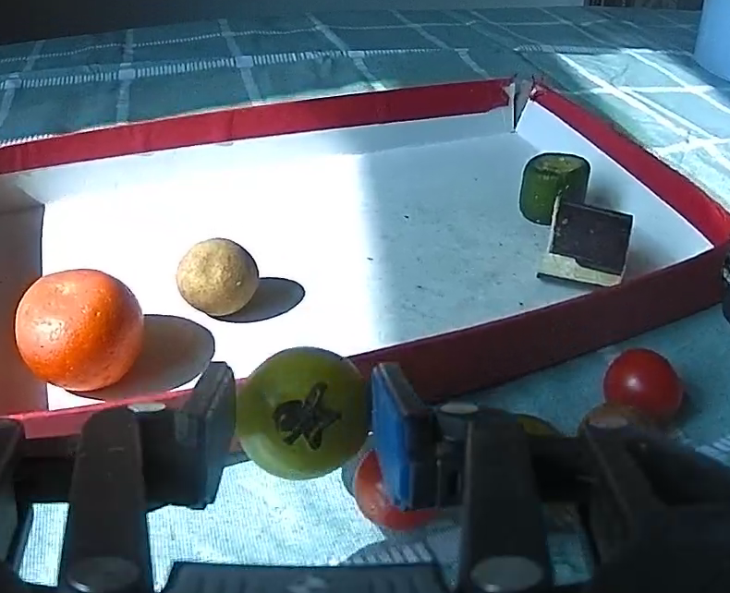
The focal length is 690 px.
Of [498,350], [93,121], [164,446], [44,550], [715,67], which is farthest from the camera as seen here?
[715,67]

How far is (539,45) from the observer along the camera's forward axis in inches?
23.13

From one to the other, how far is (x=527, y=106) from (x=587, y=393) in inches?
8.93

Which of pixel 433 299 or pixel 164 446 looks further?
pixel 433 299

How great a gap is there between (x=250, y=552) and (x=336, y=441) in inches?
2.15

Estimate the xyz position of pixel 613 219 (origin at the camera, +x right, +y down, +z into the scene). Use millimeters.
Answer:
(102, -30, 270)

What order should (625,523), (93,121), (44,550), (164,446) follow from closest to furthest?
(625,523) < (164,446) < (44,550) < (93,121)

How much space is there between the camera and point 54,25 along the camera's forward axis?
44.22 inches

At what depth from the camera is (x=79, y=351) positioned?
0.206m

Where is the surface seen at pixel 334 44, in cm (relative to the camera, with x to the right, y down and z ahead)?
(-2.5, -21.6, 56.6)

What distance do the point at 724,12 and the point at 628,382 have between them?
1.665ft

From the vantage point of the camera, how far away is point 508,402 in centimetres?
23.3

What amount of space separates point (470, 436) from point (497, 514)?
21 millimetres

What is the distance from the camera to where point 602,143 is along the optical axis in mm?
354

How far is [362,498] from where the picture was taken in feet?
0.611

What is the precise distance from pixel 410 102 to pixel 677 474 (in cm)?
32.6

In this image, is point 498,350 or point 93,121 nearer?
point 498,350

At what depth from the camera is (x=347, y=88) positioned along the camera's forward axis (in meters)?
0.479

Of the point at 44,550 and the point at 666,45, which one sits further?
the point at 666,45

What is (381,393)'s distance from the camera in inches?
5.09

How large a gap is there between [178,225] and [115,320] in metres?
0.104

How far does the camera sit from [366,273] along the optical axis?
0.956 feet

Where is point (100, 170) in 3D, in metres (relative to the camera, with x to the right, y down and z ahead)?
(-0.133, -0.062, 0.323)
